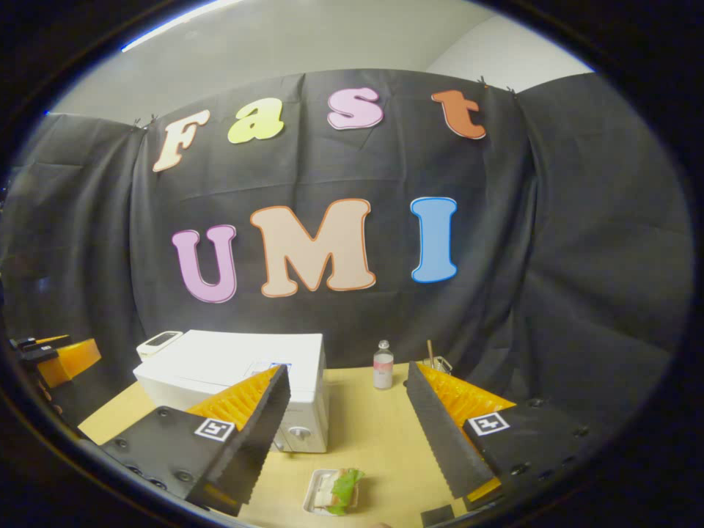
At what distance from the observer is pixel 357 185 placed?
67.4cm

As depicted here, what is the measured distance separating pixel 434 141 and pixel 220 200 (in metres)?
0.76

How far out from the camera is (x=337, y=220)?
685mm

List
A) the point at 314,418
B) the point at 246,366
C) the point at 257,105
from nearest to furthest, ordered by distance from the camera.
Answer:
the point at 314,418 → the point at 246,366 → the point at 257,105

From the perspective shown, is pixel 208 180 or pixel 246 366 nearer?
pixel 246 366

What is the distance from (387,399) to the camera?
1.920 feet

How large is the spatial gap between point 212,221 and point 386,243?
587 millimetres

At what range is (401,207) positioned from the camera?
684 mm

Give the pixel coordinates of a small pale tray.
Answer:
(317, 490)

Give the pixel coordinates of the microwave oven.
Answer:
[241,374]

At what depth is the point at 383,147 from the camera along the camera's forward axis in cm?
66.0

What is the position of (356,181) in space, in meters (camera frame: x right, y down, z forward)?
(0.016, -0.284, 0.672)

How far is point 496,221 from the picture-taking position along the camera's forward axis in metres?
0.68

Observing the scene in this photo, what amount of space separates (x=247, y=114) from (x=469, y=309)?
1144 millimetres

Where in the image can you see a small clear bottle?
(383,365)

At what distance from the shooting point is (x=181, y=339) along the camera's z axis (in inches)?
19.56

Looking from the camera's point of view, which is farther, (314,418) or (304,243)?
(304,243)

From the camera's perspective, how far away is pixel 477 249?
0.70m

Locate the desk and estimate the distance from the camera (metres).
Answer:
(380,433), 0.440 metres

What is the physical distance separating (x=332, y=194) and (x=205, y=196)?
1.487ft

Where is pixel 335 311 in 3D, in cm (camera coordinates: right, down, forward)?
(-5.2, 17.1, 73.2)
